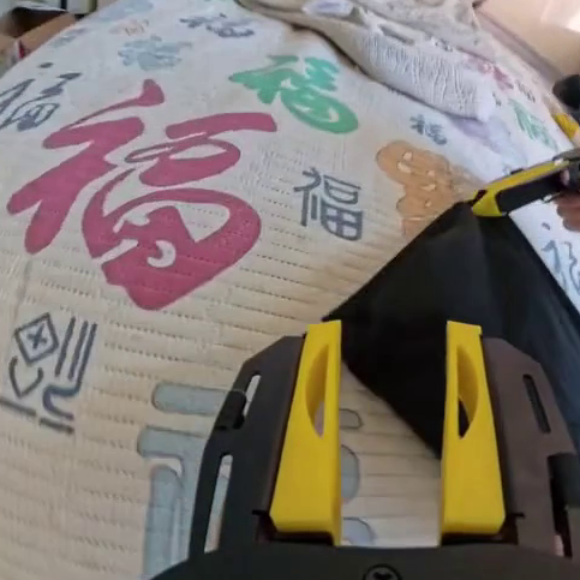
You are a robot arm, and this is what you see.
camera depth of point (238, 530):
6.0 cm
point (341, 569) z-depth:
4.4 cm
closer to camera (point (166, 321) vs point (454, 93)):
Point (166, 321)
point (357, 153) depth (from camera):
33.1 cm
